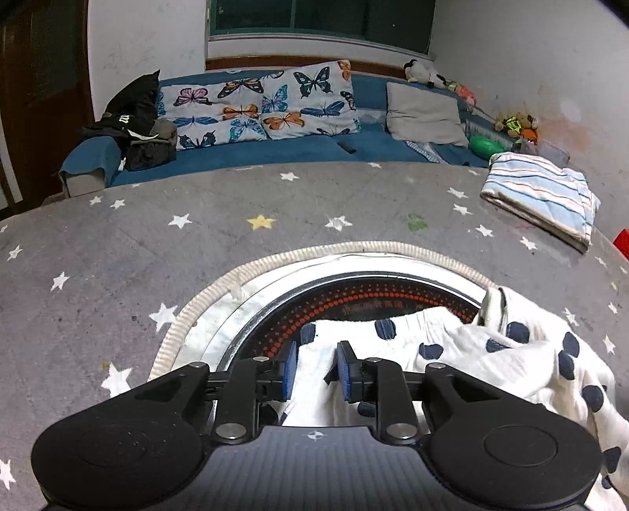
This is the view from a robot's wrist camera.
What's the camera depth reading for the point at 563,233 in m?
0.31 meters.
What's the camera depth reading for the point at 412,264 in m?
0.25 meters.
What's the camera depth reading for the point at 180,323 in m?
0.18 meters.
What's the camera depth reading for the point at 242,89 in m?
1.33 meters.
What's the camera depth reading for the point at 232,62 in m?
1.55 meters.
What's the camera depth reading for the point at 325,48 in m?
1.82 meters.
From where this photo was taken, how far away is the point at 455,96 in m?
1.70 meters.
